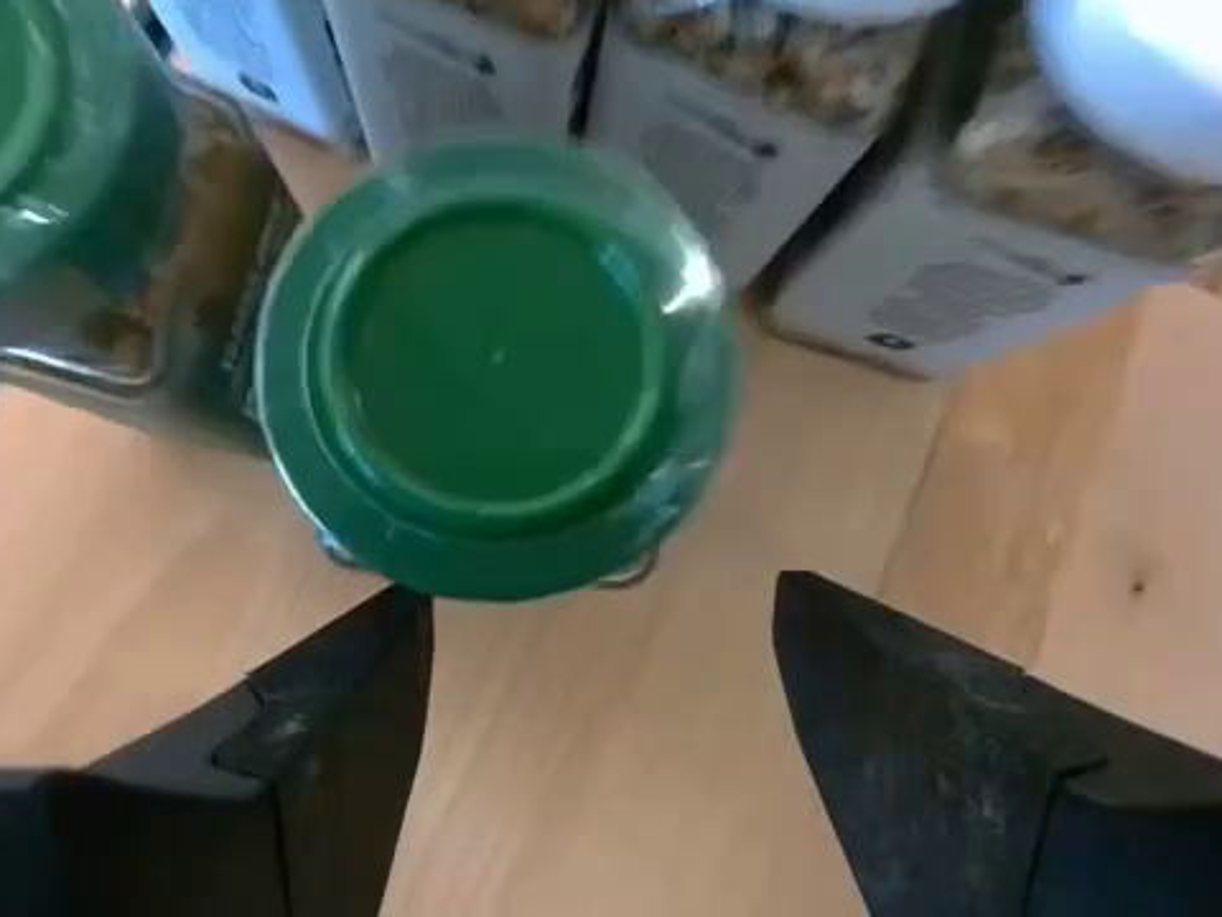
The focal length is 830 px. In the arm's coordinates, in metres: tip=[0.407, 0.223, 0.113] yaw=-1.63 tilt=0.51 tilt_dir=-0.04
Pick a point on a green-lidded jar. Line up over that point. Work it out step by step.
Green-lidded jar: pixel (492, 370)
Going straight down, the gripper lands at: (575, 606)
Offset right in the picture ≈ -0.012 m
Offset up in the picture ≈ 0.022 m
Picture right, in the arm's axes = (cos(yaw), sin(yaw)) = (cos(-1.63), sin(-1.63)) = (-0.059, -0.998)
Picture up, in the arm's axes = (-sin(yaw), cos(yaw)) = (0.998, -0.059)
Move = offset right × picture right + offset up × picture up = -0.012 × (-0.059, -0.998) + 0.022 × (0.998, -0.059) = (0.023, 0.011) m
New position = tip + move = (0.407, 0.223) + (0.023, 0.011) = (0.430, 0.234) m
Length of the move = √(0.023² + 0.011²) = 0.025 m
Already lined up (within 0.02 m)? 0.025 ≥ 0.02, so no
